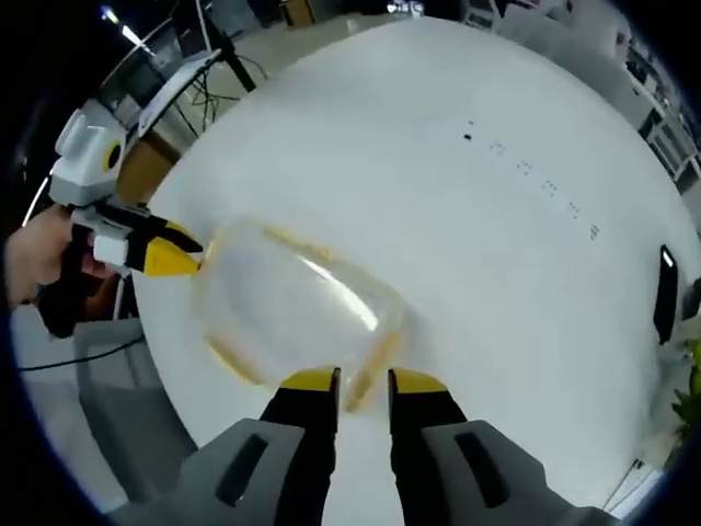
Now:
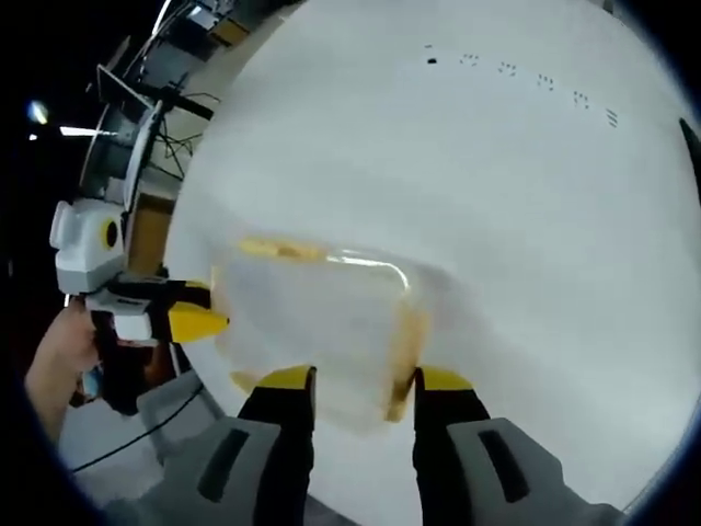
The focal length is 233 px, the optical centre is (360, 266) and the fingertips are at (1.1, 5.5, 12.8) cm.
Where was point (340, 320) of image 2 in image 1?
[319, 318]
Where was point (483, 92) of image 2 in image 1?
[494, 180]
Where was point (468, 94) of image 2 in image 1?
[481, 177]
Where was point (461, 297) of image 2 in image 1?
[426, 330]
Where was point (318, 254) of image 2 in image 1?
[318, 253]
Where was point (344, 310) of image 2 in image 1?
[326, 310]
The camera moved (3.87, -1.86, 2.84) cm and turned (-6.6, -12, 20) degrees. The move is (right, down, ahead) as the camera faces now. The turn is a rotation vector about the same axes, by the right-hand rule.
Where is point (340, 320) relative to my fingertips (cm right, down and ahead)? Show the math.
Match in image 1: (319, 318)
Lens distortion: small
Corrected for the turn = (319, 318) rotated by (6.6, 12, -20) degrees = (383, 293)
Shift in x = 383 − 340 = 43 px
Pixels from centre = 383 − 360 = 23 px
Depth = (focal length × move right − pixels from centre × move ahead) / shift = (233 × 3.87 − 23 × 2.84) / 43 = (901.71 − 65.32) / 43 = 836.39 / 43 = 19.5 cm
Right of the camera = (x − centre x) × depth / focal length = (340 − 360) × 19.5 / 233 = -1.7 cm
Down from the camera = (y − centre y) × depth / focal length = (320 − 266) × 19.5 / 233 = 4.5 cm
From the fingertips = (right, down, depth) − fingertips = (-1.7, 4.5, 19.5) − (1.1, 5.5, 12.8) = (-2.8, -1.0, 6.7) cm
Between the fingers? no
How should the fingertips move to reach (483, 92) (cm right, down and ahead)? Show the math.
Match in image 1: (494, 180)
Lens distortion: too large to triangulate
Depth by eye ≈ 14.7 cm
Right of the camera ≈ 11.4 cm
Down from the camera ≈ -16.2 cm
From the fingertips = (right, down, depth) − fingertips = (11.4, -16.2, 14.7) − (1.1, 5.5, 12.8) = (10.3, -21.7, 1.9) cm
Between the fingers? no
